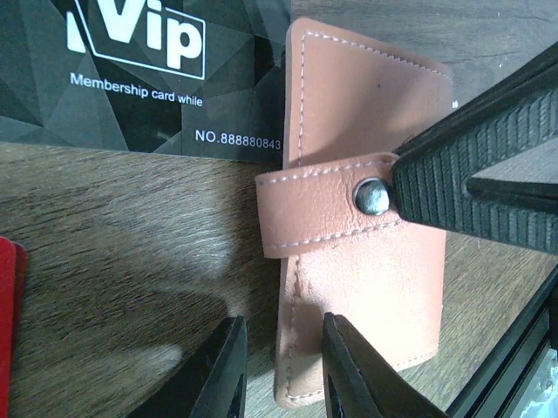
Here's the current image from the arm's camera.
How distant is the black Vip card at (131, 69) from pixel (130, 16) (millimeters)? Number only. 11
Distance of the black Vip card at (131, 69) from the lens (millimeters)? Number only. 76
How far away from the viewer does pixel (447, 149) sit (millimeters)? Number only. 71
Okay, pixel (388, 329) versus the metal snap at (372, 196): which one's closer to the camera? metal snap at (372, 196)
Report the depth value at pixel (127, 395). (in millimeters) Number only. 81
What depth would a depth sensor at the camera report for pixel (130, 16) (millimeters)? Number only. 76
